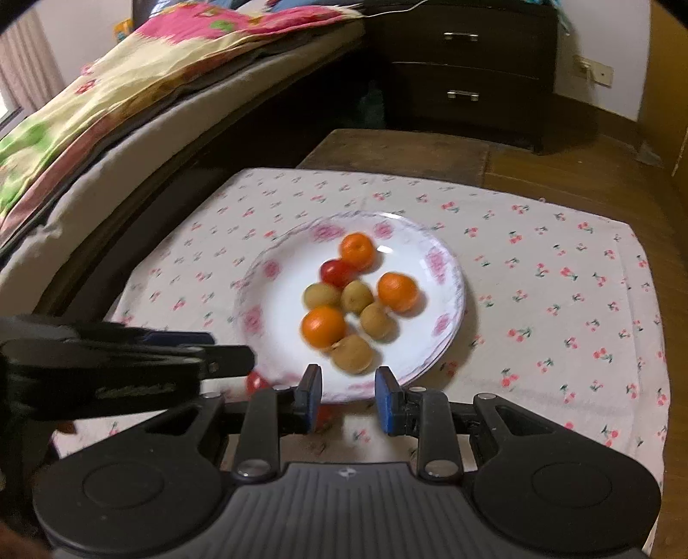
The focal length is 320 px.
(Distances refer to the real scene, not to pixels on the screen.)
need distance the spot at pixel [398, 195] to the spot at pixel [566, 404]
11.0 in.
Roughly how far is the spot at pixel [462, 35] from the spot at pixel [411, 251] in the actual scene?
32.3 in.
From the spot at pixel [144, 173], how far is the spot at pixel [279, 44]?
16.0 in.
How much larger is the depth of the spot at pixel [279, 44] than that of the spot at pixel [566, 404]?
11.9 in.
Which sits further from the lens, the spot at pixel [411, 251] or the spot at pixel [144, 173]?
The spot at pixel [144, 173].
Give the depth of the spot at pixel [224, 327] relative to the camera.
11.3 in.
